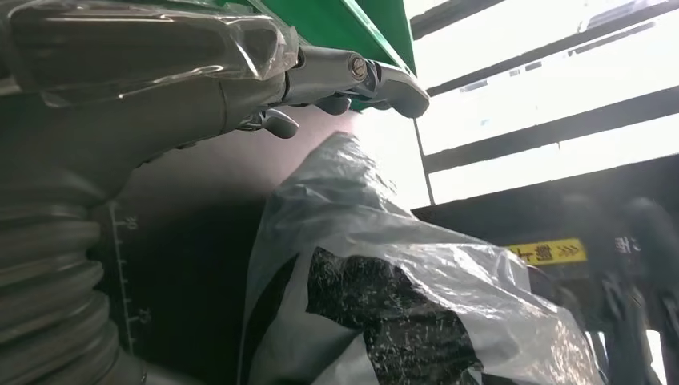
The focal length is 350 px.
the surface at (548, 245) depth value:
351 mm.
direct distance the surface at (548, 245)–the surface at (582, 208):
49 mm.
depth at the surface at (592, 227):
333 mm.
camera depth of the surface at (624, 276):
319 mm.
line length the surface at (592, 227) to the surface at (607, 283):
54 mm.
the surface at (582, 208) camera range:
338 mm.
the surface at (608, 290) z distance from camera:
325 mm.
